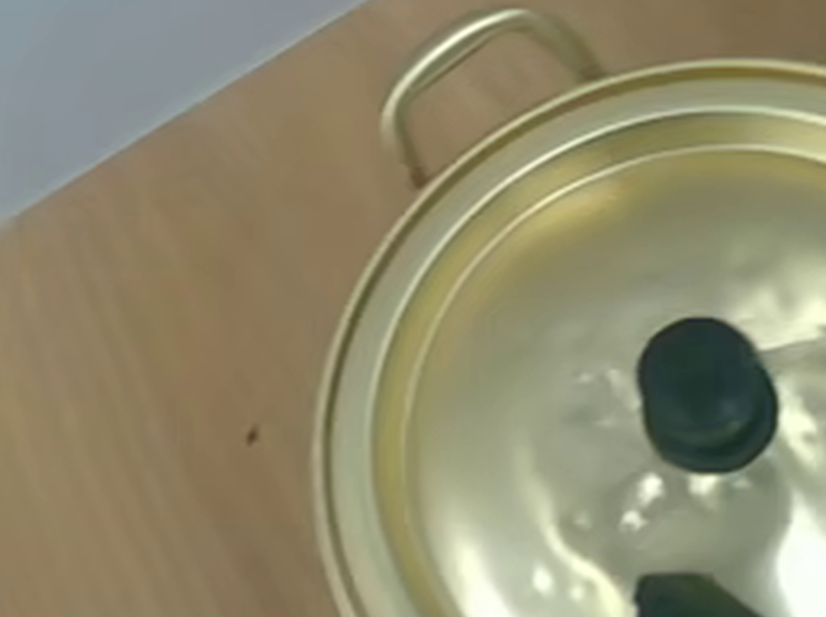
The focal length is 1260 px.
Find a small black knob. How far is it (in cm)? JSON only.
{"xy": [708, 393], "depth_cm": 23.1}
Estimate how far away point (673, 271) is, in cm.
27.1
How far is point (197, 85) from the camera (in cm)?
41.1
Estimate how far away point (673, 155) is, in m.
0.28
